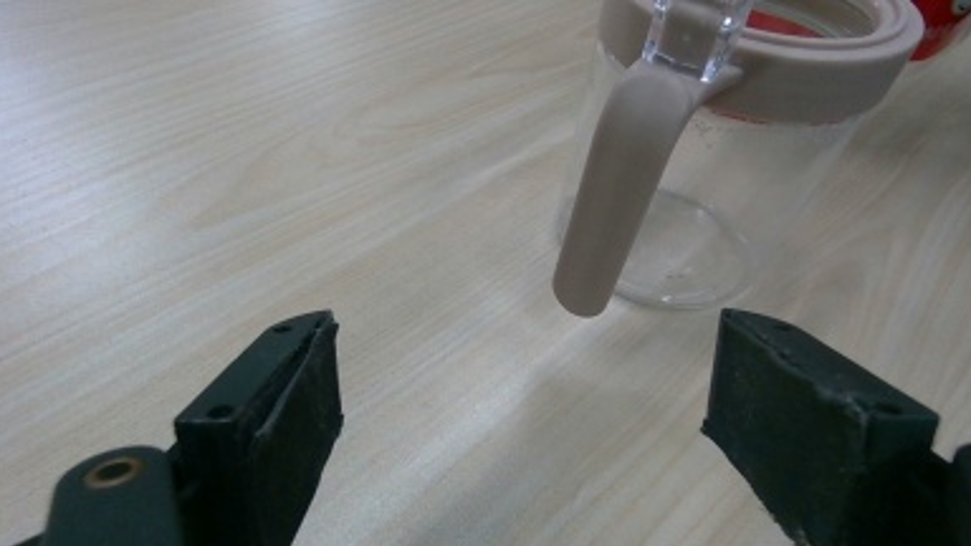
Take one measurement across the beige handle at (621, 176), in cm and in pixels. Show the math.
True span ≈ 6.5 cm
Opposite edges: (554, 292), (681, 74)
Span in pixels = √((681 − 554)² + (292 − 74)²) = 252 px
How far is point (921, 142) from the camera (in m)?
0.280
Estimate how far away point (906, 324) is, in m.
0.199
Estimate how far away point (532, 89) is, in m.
0.284
